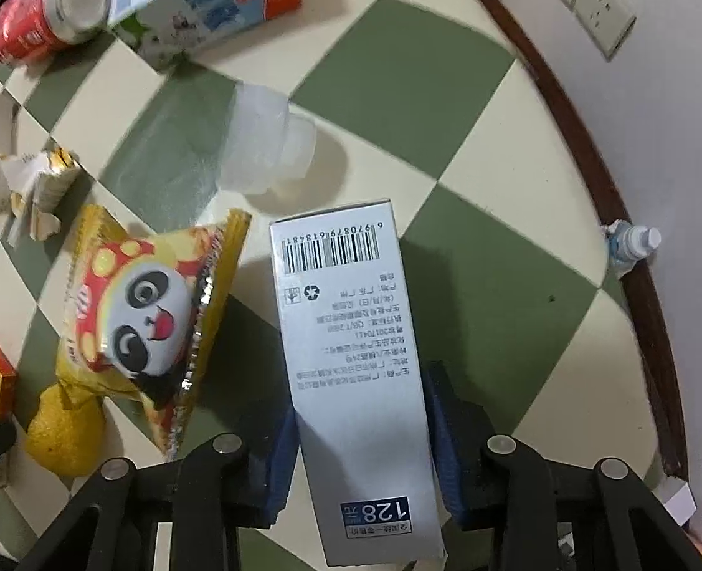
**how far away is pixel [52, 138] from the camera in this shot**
17.5 centimeters

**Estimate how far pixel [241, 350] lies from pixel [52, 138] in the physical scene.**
19.0 centimeters

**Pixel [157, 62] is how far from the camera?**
15.5 centimeters

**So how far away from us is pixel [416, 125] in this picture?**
14.0 centimeters

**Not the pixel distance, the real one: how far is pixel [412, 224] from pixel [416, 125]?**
4.1 centimeters

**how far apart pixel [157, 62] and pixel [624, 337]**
24.9 centimeters

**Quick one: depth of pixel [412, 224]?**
13.7 centimeters

